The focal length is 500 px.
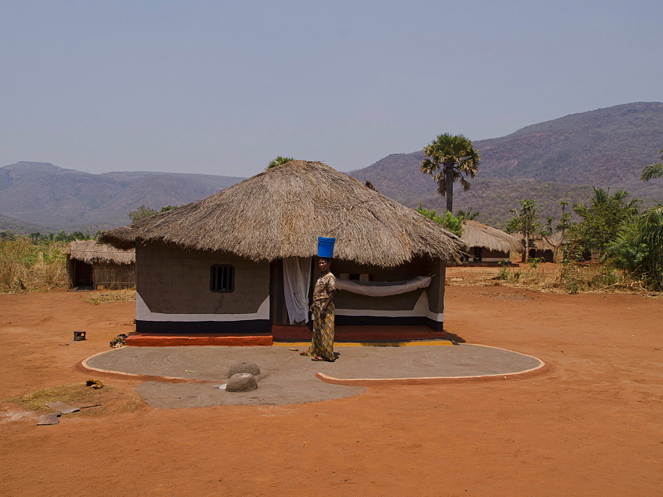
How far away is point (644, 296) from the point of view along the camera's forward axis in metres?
17.6

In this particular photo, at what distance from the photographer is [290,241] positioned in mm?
9869

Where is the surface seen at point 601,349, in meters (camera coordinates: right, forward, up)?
(5.60, 10.66, -2.10)

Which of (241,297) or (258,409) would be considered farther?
(241,297)

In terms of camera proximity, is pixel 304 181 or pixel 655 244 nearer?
pixel 304 181

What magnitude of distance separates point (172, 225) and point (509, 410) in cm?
703

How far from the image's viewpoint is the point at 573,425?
18.1 feet

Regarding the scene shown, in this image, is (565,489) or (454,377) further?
(454,377)

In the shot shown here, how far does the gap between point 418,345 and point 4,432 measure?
728 cm

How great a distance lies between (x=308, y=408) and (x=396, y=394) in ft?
4.41

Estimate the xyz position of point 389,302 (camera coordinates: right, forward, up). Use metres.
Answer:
(1.29, 11.27, -1.20)

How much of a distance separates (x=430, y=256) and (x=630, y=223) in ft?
56.1

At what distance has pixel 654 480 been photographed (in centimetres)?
417

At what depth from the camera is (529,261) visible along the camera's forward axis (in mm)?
29984

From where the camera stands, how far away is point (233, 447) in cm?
469

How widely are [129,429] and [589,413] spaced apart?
5.16 m

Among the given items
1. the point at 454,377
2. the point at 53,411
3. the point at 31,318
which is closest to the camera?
the point at 53,411

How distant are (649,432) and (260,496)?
4.14 metres

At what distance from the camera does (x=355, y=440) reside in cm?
490

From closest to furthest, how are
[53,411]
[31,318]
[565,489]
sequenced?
[565,489], [53,411], [31,318]

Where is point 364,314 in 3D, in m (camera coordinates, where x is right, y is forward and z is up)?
(0.72, 11.16, -1.46)

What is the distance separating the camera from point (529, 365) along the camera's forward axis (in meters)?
8.40

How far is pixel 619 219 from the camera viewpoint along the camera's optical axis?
29.9 metres
